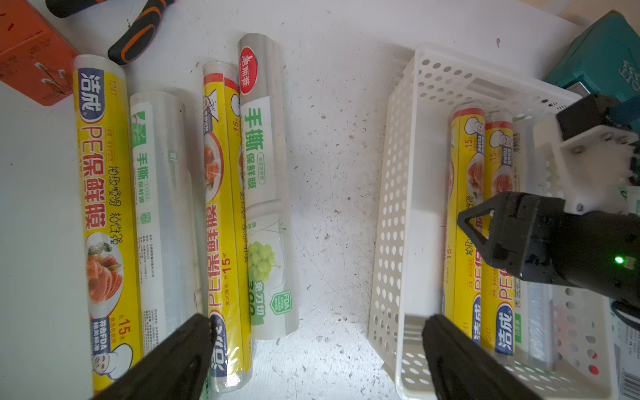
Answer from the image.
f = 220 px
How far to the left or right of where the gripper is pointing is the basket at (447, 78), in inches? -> right 6.4 inches
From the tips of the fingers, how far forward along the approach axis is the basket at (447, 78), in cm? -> 25.3 centimetres
